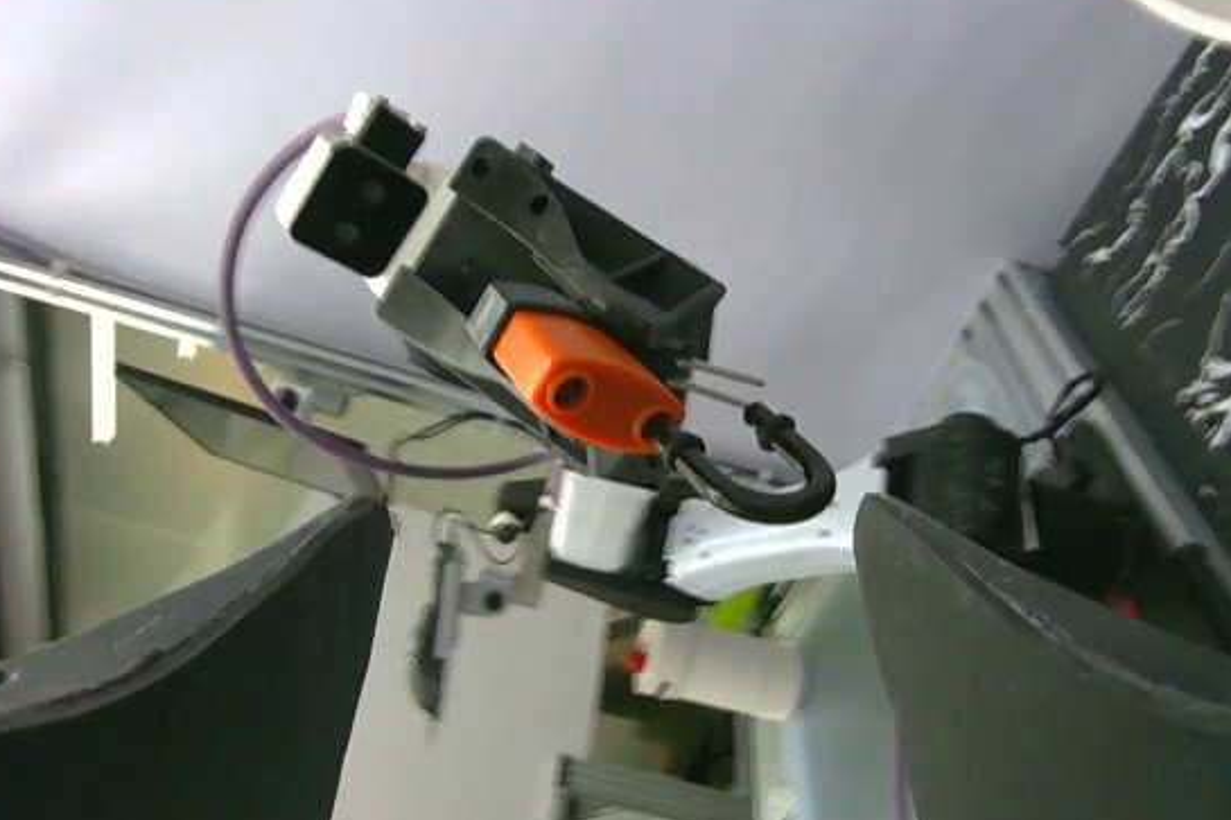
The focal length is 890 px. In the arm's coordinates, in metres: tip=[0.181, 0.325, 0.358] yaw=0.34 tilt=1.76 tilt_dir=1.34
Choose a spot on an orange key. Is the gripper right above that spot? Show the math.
Orange key: pixel (579, 378)
Where the gripper would land: right of the image
Gap right in the image ~ 0.001 m
Gap up in the image ~ 0.052 m
Image right, in the arm's axes = (cos(yaw), sin(yaw)) = (cos(0.34), sin(0.34)) = (0.943, 0.333)
Image up, in the arm's axes = (-sin(yaw), cos(yaw)) = (-0.333, 0.943)
Move = gap right * image right + gap up * image up = 0.001 * (0.943, 0.333) + 0.052 * (-0.333, 0.943) = (-0.016, 0.049) m
Goal = tip + move = (0.181, 0.325) + (-0.016, 0.049) = (0.165, 0.374) m
Length of the move = sqrt((-0.016)**2 + 0.049**2) = 0.052 m
Lined up (within 0.02 m)? 0.052 >= 0.02, so no
